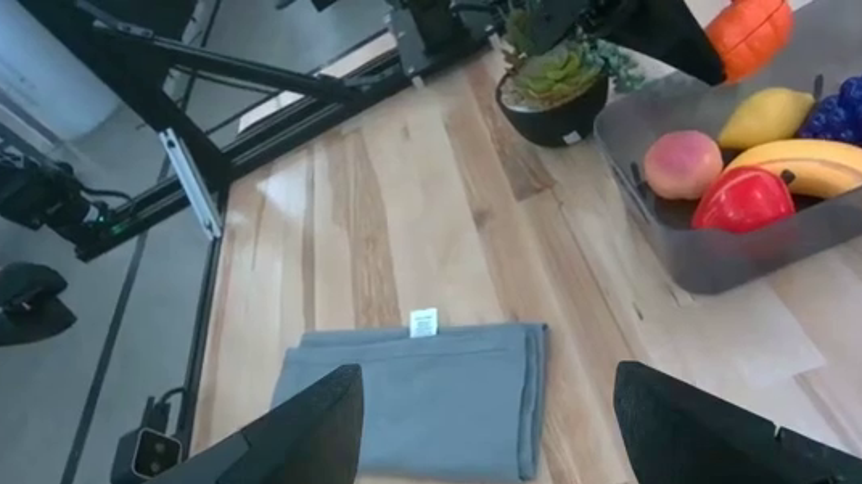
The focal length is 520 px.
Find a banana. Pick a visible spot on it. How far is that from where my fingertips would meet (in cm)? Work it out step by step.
Where the fingertips would meet: pixel (492, 381), depth ≈ 10.9 cm
Banana: pixel (833, 168), depth ≈ 32.7 cm
Forward = object depth - fingertip depth = 32.7 - 10.9 = 21.8 cm
Right of the fingertips ≈ 23.7 cm
Down from the fingertips ≈ -9.7 cm
Total distance = √(forward² + right² + down²) = √(21.8² + 23.7² + (-9.7)²) = 33.6 cm
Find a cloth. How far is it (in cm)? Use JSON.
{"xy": [455, 383], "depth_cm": 38.6}
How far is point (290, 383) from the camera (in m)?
0.460
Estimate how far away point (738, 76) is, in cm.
29.7
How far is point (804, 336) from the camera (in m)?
0.314
